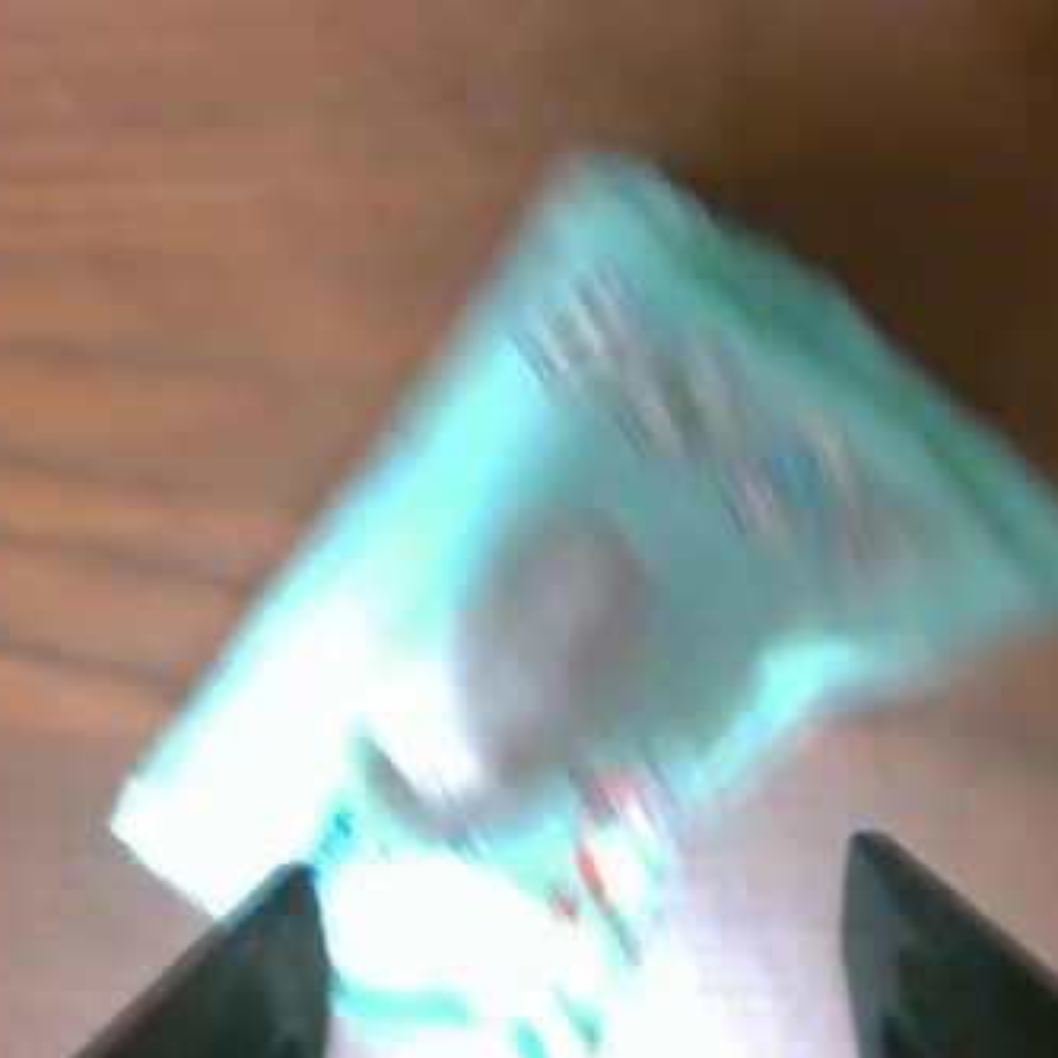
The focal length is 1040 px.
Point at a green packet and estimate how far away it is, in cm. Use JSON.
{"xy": [678, 535], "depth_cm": 12.9}
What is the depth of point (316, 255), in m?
0.149
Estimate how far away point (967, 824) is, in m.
0.143
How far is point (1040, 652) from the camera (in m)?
0.139
